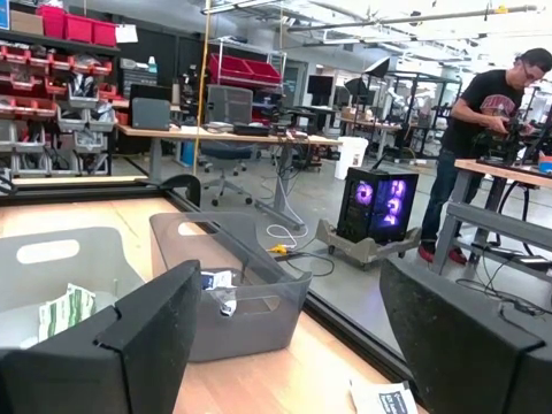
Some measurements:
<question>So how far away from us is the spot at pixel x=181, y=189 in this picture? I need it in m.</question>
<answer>0.818 m.</answer>
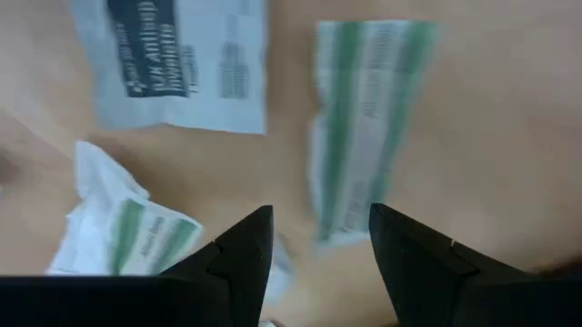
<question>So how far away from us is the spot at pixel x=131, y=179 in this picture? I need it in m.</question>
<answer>0.110 m.</answer>
